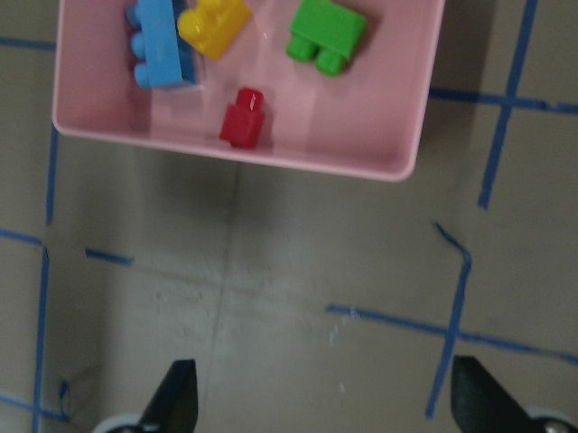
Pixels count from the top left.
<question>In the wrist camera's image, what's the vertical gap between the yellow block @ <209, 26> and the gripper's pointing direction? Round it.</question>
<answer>21 cm up</answer>
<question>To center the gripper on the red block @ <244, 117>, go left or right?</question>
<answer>left</answer>
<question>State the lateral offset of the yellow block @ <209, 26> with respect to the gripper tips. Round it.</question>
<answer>9 cm left</answer>
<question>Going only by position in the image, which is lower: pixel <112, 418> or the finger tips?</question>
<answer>pixel <112, 418></answer>
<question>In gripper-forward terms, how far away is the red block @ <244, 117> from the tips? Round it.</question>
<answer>28 cm</answer>
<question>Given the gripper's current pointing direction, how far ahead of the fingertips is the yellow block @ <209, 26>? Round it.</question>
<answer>26 cm</answer>
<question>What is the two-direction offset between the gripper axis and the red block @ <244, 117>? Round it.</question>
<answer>6 cm left / 13 cm up</answer>
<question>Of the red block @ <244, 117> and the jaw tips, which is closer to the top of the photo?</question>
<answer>the red block @ <244, 117></answer>
